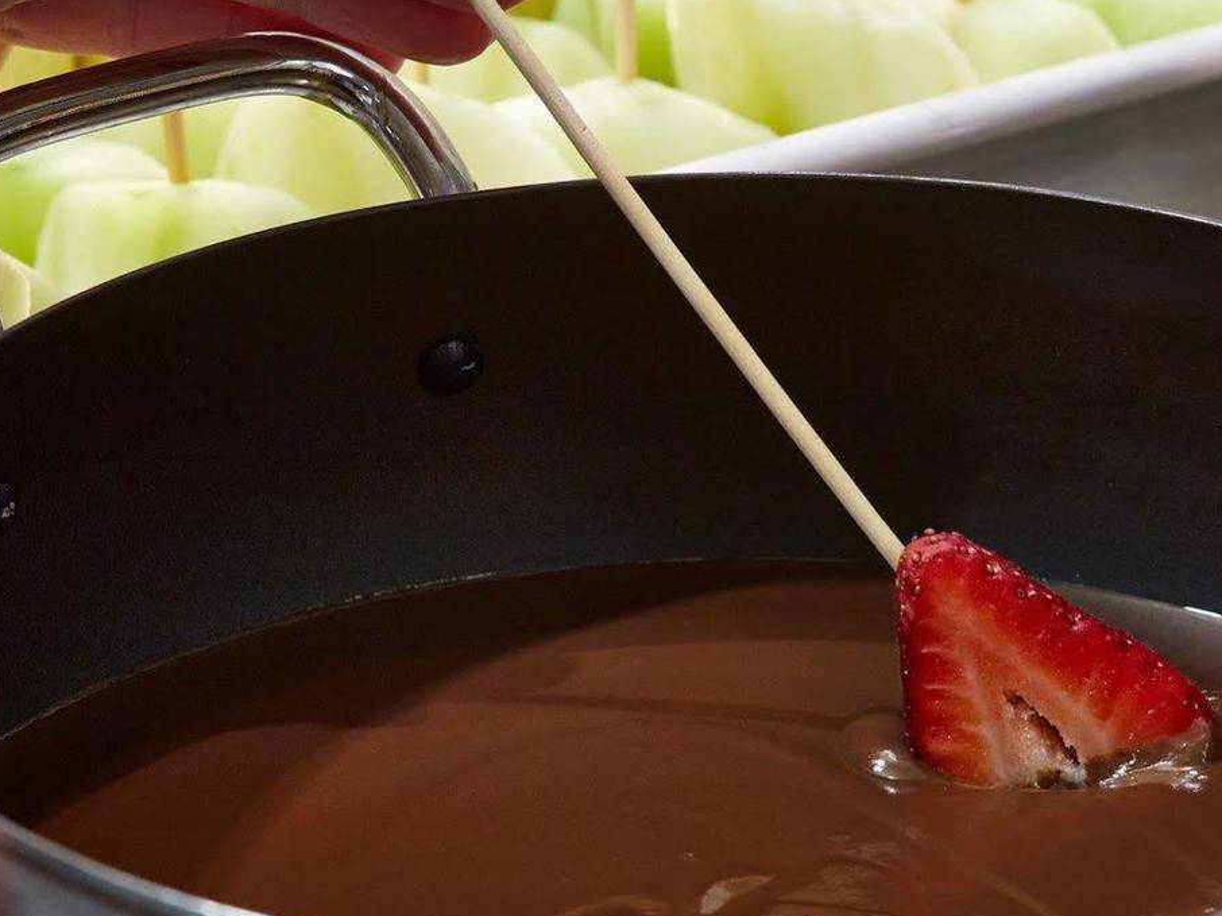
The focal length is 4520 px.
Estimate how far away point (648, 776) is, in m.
0.563
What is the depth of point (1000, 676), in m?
0.557
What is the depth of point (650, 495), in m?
0.625
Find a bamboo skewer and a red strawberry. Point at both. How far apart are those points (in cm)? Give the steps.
Bamboo skewer: at (649, 220), depth ≈ 56.0 cm
Red strawberry: at (1028, 677), depth ≈ 56.0 cm
Gap in the image plane ≈ 7.3 cm
Depth gap = 56.0 − 56.0 = 0.0 cm
Straight-line distance = √(gap in the image plane² + depth gap²) = √(7.3² + 0.0²) = 7.3 cm
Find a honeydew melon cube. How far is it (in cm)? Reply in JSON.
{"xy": [801, 47], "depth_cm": 79.1}
